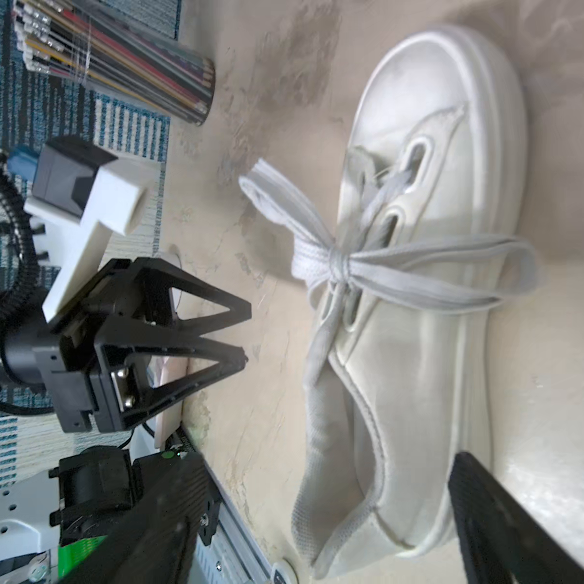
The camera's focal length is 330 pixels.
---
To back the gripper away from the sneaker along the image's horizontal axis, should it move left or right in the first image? left
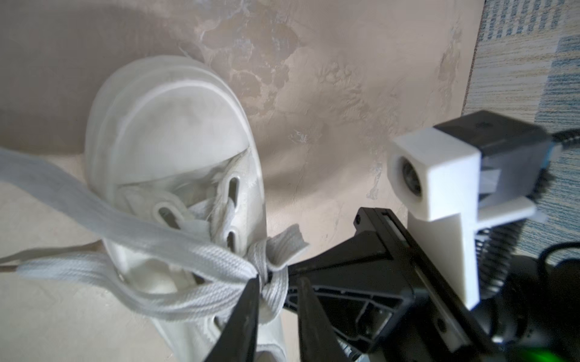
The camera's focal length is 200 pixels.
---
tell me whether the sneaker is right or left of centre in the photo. left
